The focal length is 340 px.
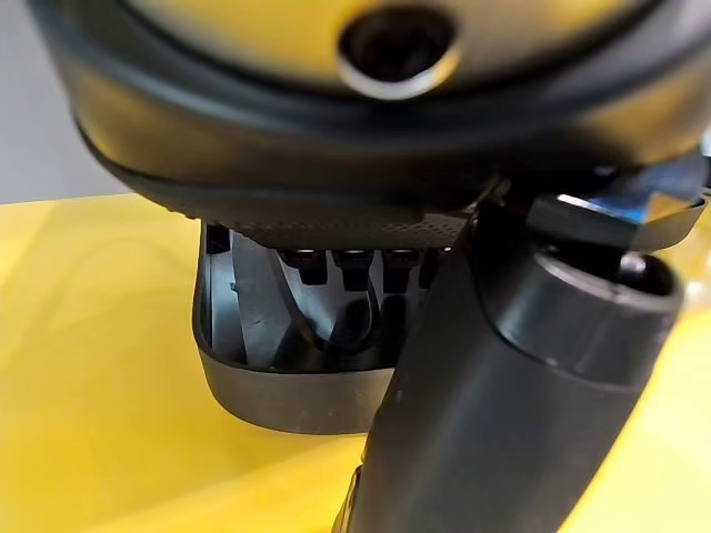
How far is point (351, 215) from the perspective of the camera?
2.71 inches

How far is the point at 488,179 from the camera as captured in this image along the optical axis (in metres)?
0.056

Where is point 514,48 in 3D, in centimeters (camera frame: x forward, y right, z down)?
(4.1, 1.7, -2.8)

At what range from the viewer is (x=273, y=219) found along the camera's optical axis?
72mm

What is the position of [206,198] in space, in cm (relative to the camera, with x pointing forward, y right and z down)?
(6.5, -3.2, -1.6)

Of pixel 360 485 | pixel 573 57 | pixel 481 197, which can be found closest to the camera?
pixel 573 57

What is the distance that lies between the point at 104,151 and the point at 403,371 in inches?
2.79

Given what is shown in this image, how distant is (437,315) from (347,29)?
0.048 meters

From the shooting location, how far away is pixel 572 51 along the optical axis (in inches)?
1.60

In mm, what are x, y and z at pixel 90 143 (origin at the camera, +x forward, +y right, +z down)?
(61, -51, -25)

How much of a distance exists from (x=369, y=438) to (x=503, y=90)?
79 millimetres

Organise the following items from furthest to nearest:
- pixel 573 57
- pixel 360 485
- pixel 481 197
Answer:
pixel 360 485 → pixel 481 197 → pixel 573 57

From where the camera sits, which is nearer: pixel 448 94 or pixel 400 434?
pixel 448 94

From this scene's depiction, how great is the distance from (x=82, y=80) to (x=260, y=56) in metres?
0.027

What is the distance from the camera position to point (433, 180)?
5.8 centimetres

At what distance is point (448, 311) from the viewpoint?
64mm

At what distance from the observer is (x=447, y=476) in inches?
2.50

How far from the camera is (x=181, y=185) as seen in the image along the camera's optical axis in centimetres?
6.3

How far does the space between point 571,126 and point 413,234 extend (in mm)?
44

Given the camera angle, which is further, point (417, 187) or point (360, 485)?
point (360, 485)

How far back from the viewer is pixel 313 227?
3.40 inches

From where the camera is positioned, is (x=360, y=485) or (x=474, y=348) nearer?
(x=474, y=348)
